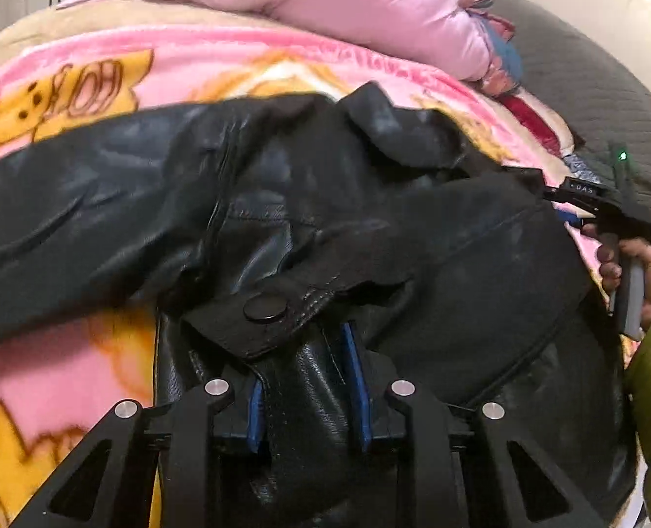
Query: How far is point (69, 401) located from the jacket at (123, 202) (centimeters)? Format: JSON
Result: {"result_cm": 10.9}
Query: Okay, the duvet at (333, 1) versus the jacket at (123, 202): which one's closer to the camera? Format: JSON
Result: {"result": "jacket"}
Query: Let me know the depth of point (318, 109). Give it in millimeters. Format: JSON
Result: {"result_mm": 253}
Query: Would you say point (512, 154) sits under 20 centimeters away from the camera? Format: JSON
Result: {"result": false}
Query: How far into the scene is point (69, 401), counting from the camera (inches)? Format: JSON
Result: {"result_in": 3.6}
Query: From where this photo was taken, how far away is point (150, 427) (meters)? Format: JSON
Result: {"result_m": 0.062}
